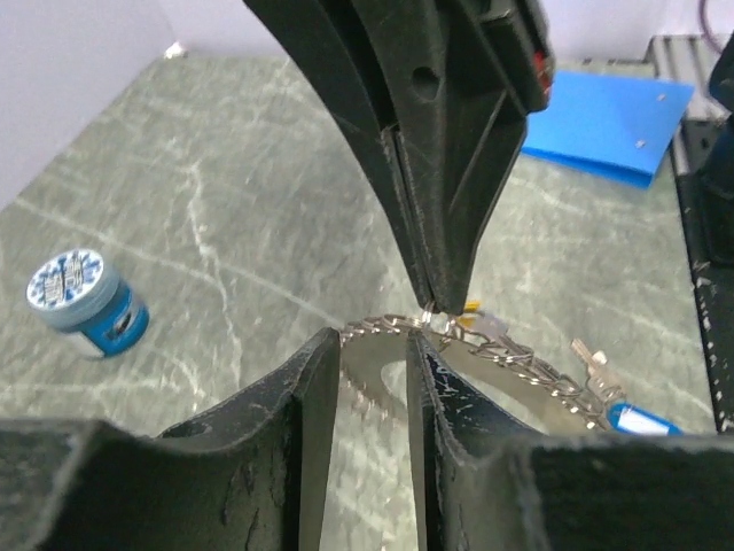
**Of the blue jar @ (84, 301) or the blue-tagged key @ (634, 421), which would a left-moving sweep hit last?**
The blue jar.

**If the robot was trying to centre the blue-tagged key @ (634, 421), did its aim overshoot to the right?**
No.

